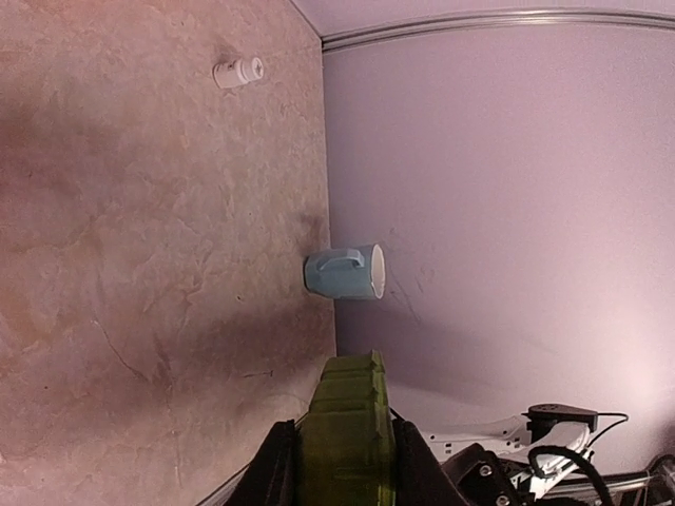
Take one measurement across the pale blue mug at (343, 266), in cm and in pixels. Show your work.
Physical size: about 7.6 cm
Edge pixels: (342, 249), (347, 298)
Size in pixels = sqrt((347 - 342)^2 + (298 - 249)^2) = 49 px
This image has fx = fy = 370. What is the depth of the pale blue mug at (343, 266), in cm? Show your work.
Depth = focal length * physical size / size in pixels = 370 * 7.6 / 49 = 57.4 cm
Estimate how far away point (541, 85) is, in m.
0.629
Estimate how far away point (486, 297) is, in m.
0.679
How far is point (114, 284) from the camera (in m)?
0.247
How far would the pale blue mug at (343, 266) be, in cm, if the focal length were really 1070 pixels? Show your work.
Depth = focal length * physical size / size in pixels = 1070 * 7.6 / 49 = 166.0 cm
